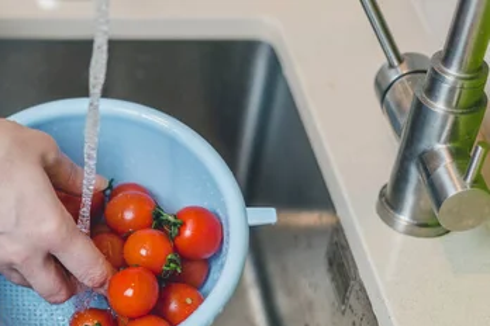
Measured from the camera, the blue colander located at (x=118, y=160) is 100.5 cm away.
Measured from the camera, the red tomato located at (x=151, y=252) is 95.2 cm away.
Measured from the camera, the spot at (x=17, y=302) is 98.9 cm away.
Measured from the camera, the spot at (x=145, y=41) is 109.9 cm away.
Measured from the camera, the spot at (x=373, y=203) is 96.9 cm away.
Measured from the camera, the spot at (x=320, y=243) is 103.6 cm away.
